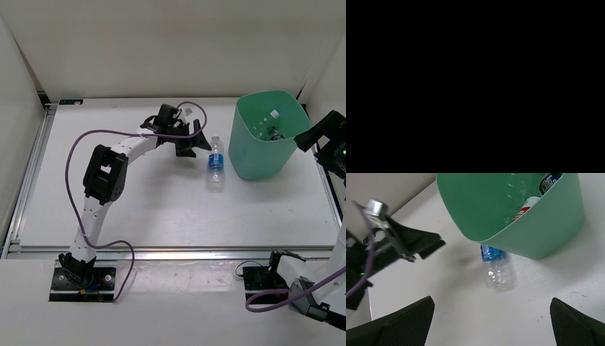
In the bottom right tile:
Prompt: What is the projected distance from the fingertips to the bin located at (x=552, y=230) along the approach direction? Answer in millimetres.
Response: 222 millimetres

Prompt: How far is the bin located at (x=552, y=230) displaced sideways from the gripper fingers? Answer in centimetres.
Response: 10.4 centimetres to the right

